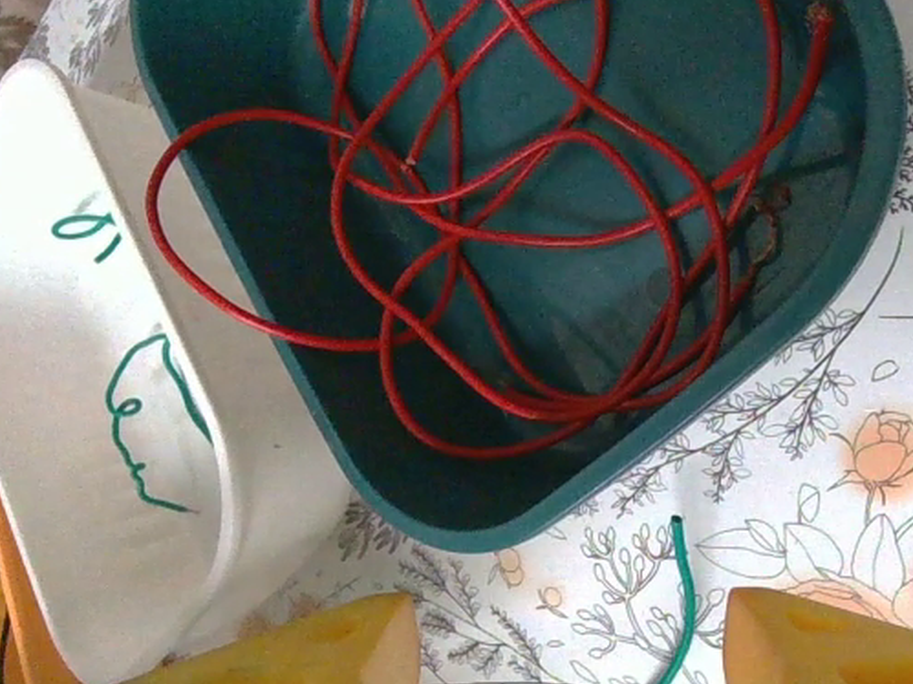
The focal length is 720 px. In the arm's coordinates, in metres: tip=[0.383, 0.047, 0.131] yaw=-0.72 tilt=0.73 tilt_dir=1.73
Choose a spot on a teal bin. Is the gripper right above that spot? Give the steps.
Teal bin: pixel (379, 438)
Spot straight below the gripper: (814, 484)
Gap right in the image: about -0.103 m
Gap up in the image: about 0.012 m
Image right, in the arm's axes = (cos(yaw), sin(yaw)) = (cos(-0.72), sin(-0.72)) = (0.752, -0.659)
Image up, in the arm's axes = (-sin(yaw), cos(yaw)) = (0.659, 0.752)
Move = gap right * image right + gap up * image up = -0.103 * (0.752, -0.659) + 0.012 * (0.659, 0.752) = (-0.070, 0.077) m
Target = tip + move = (0.383, 0.047) + (-0.070, 0.077) = (0.313, 0.124) m
Length of the move = sqrt((-0.070)^2 + 0.077^2) = 0.104 m
Lined up (within 0.02 m)? 0.104 >= 0.02, so no
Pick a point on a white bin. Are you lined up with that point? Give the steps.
White bin: pixel (46, 465)
Spot straight below the gripper: (814, 484)
Gap right in the image: about -0.337 m
Gap up in the image: about -0.013 m, after correcting for the viewing angle (in raw pixels, the point is above the landing spot)
Image right, in the arm's axes = (cos(yaw), sin(yaw)) = (cos(-0.72), sin(-0.72)) = (0.752, -0.659)
Image up, in the arm's axes = (-sin(yaw), cos(yaw)) = (0.659, 0.752)
Move = gap right * image right + gap up * image up = -0.337 * (0.752, -0.659) + (-0.013) * (0.659, 0.752) = (-0.262, 0.212) m
Target = tip + move = (0.383, 0.047) + (-0.262, 0.212) = (0.121, 0.259) m
Length of the move = sqrt((-0.262)^2 + 0.212^2) = 0.337 m
Lined up (within 0.02 m)? 0.337 >= 0.02, so no
